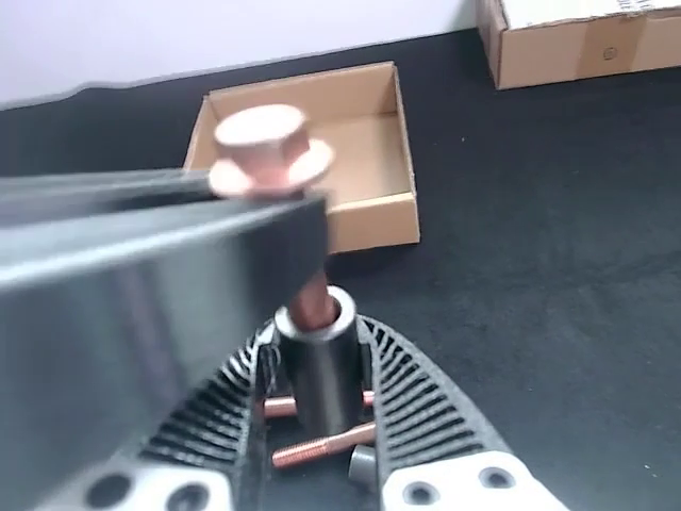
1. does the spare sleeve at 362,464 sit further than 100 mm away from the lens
Yes.
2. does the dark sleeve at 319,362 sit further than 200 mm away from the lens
No.
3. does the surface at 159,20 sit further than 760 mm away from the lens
No.
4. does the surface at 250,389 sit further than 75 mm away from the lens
Yes.
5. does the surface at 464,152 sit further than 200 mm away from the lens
Yes.
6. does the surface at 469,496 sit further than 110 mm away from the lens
No.
